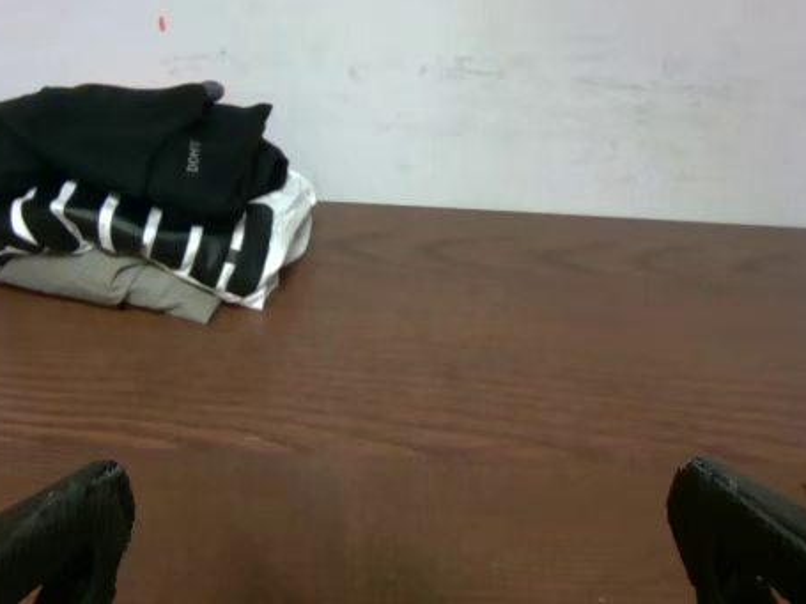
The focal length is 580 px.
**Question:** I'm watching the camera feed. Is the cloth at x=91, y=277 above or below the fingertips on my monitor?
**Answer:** The cloth at x=91, y=277 appears above the fingertips in the image.

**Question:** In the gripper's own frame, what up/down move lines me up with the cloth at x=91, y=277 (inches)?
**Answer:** It's 4 inches down in the gripper's frame.

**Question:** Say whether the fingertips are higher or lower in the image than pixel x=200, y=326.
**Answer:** The fingertips are lower in the image.

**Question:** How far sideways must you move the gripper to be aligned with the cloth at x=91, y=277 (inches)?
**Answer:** It comes to 9 inches left.

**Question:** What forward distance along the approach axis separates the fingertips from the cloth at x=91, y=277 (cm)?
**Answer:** Close to 29 centimeters.

